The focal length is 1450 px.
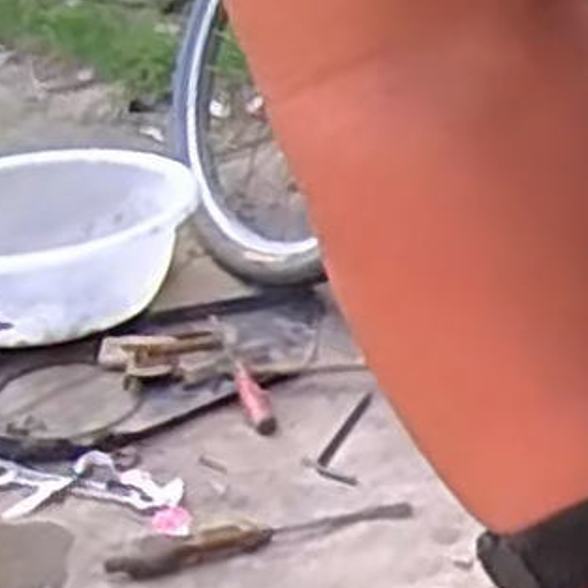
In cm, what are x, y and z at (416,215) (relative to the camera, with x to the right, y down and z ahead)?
(2.7, -1.7, 32.0)

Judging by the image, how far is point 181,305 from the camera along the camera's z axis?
1422 mm

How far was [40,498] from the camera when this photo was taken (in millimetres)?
1130

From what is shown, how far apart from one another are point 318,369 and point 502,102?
100.8cm

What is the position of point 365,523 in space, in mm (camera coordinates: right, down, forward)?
(55, 179, 1132)

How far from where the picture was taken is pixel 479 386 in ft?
1.078

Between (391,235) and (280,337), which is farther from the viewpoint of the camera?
(280,337)

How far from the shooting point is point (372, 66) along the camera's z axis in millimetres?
312

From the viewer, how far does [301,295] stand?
4.687 ft

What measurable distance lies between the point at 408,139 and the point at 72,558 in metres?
0.817

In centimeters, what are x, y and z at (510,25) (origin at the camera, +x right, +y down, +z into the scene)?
(4.7, -5.9, 32.4)

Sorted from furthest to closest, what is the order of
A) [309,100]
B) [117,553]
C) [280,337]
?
1. [280,337]
2. [117,553]
3. [309,100]

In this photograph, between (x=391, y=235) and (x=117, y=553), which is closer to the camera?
(x=391, y=235)

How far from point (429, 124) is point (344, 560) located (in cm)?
81.5

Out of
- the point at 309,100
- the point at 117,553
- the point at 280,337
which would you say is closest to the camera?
the point at 309,100

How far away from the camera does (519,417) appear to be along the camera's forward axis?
328 millimetres

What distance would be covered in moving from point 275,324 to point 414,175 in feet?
3.465

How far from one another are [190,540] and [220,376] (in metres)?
0.224

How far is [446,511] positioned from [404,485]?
0.042m

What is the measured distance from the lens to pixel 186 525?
1.117 m

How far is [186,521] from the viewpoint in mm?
1120

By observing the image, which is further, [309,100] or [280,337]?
[280,337]

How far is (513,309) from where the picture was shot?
12.79 inches
